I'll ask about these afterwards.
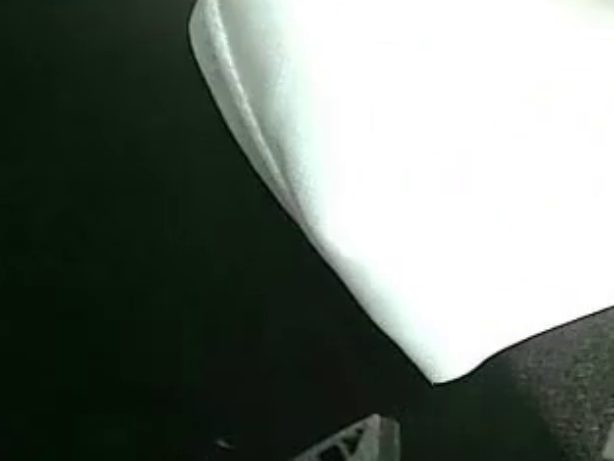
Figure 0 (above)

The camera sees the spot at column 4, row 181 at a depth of 22.7cm.
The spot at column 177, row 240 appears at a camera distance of 22.6cm.
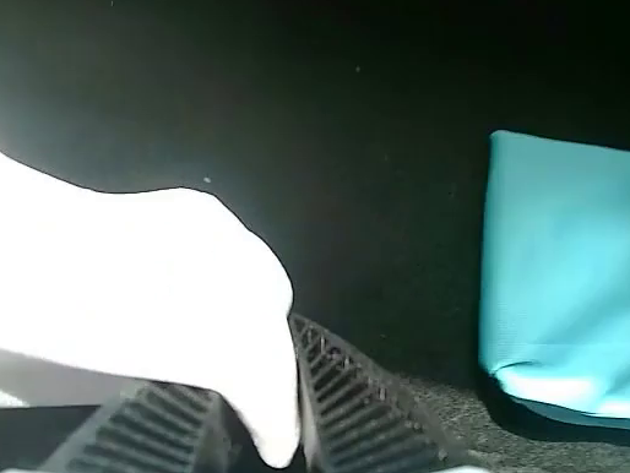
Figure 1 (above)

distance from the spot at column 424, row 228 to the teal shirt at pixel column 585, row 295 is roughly 7.9cm
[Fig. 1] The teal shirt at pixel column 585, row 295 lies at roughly 26.1cm from the camera.
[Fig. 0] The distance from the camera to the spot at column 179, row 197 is 22.3cm.
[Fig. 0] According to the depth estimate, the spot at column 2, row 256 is 23.1cm from the camera.
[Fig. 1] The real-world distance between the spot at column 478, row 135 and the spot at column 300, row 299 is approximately 12.9cm.
